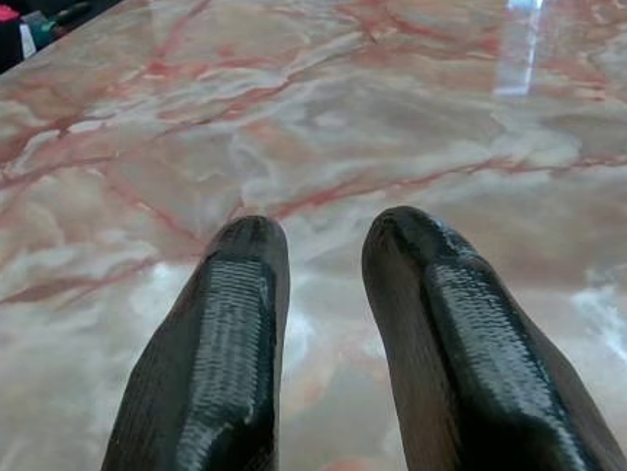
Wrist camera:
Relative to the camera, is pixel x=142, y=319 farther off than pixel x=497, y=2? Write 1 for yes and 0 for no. 0
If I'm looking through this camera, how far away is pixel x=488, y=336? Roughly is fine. ~0.07 meters
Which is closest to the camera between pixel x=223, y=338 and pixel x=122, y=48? pixel x=223, y=338
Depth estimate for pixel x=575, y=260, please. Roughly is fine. ~0.29 meters
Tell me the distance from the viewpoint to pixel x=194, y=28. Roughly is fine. ~0.69 meters
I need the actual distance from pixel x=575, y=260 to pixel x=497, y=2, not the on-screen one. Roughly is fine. ~0.49 meters
